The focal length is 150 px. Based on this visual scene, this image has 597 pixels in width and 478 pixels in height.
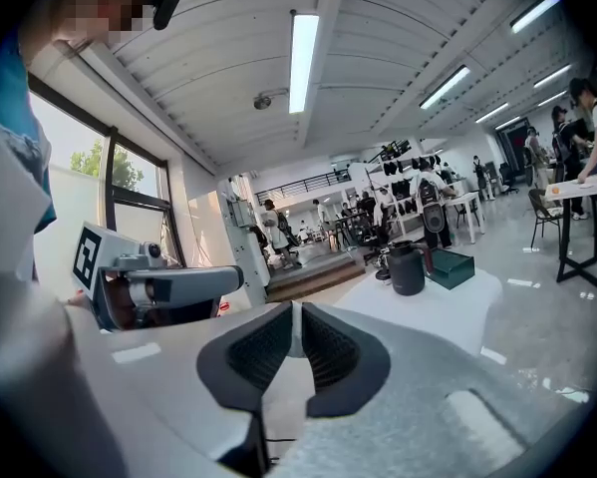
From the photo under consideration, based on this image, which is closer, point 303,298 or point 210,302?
point 210,302

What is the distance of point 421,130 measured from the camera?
2986 millimetres

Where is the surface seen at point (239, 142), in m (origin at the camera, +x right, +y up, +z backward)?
(-1.033, 1.682, -2.238)

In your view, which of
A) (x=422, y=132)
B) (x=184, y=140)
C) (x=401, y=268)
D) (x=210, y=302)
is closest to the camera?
(x=210, y=302)

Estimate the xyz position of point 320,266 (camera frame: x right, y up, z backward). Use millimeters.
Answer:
(439, -563, -2995)

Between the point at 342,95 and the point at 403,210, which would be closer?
the point at 342,95

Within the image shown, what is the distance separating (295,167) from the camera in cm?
497.8

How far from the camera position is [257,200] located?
17.244 ft

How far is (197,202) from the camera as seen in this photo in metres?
1.63

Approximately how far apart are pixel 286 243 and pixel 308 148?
83.05 inches

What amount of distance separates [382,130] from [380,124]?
14.8 centimetres

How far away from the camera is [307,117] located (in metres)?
1.89

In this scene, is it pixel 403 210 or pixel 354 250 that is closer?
pixel 403 210

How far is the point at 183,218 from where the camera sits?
5.303ft

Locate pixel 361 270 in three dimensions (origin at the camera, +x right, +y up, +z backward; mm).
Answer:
(1072, -554, -2462)

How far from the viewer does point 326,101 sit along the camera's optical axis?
5.912 feet

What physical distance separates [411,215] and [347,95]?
243.6 cm

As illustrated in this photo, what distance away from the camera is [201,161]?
2076 mm

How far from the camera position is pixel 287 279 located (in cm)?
288.4

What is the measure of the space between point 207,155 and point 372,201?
371.3cm

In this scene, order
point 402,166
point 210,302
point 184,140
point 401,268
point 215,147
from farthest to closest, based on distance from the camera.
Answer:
point 402,166 → point 215,147 → point 184,140 → point 401,268 → point 210,302

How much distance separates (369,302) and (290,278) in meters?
2.41

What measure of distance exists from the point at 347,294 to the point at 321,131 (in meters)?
3.12
